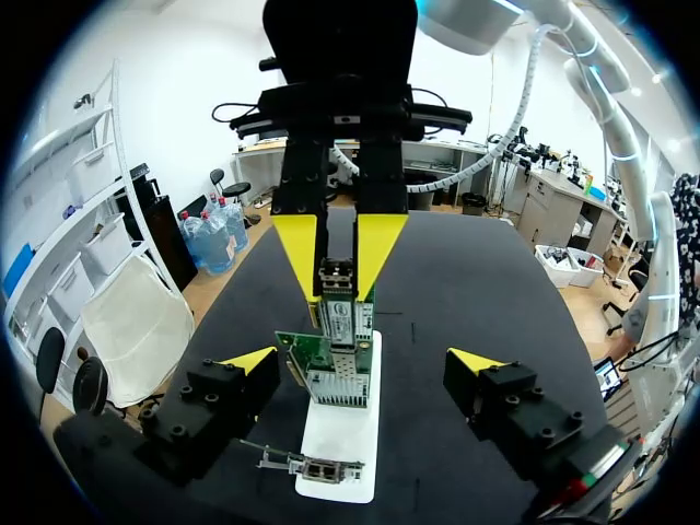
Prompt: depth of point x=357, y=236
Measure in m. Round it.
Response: It's 0.11 metres away.

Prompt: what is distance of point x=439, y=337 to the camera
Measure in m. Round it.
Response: Roughly 0.31 metres from the viewpoint.

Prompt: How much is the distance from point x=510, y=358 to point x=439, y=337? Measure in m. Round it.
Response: approx 0.12 metres

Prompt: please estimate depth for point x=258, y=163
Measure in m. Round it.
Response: The camera is 2.69 metres from point x=258, y=163.

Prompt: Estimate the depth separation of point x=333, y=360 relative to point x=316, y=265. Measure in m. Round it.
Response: My estimate is 0.04 metres.

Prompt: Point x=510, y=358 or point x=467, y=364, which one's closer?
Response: Point x=467, y=364 is closer to the camera.

